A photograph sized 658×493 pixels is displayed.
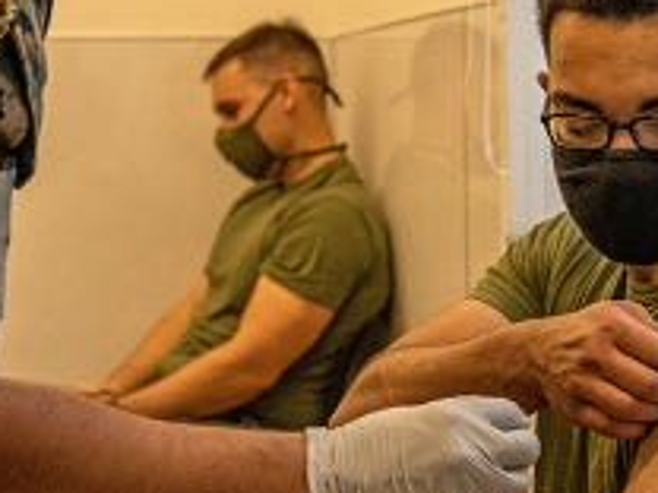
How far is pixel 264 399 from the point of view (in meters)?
3.30

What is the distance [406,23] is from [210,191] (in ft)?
3.30

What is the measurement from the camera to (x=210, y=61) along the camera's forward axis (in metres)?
4.00

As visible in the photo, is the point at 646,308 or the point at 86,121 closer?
the point at 646,308

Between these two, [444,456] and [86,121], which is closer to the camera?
[444,456]

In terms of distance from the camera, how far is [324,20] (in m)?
3.97

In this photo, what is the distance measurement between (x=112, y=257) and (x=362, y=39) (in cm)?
89

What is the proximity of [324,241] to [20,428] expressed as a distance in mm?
2333

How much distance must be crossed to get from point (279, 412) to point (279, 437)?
225cm

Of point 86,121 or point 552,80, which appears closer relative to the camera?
point 552,80

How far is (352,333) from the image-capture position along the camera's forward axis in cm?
333

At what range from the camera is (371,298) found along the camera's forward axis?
3.34 metres

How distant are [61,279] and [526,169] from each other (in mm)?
1801

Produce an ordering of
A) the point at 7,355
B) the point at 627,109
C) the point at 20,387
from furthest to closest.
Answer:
the point at 7,355 → the point at 627,109 → the point at 20,387

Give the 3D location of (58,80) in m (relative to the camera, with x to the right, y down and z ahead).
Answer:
(-0.65, -0.40, 4.06)

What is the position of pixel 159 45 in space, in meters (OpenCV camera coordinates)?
(-0.41, -0.49, 4.10)

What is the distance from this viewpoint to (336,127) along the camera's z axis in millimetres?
3965

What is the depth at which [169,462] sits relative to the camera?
98 cm

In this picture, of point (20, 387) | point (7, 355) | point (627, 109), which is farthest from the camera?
point (7, 355)

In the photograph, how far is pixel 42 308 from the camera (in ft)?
13.4

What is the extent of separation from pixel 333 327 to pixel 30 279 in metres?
1.05

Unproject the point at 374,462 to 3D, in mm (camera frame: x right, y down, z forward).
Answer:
(30, 140, 1085)

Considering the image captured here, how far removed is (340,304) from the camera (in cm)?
328
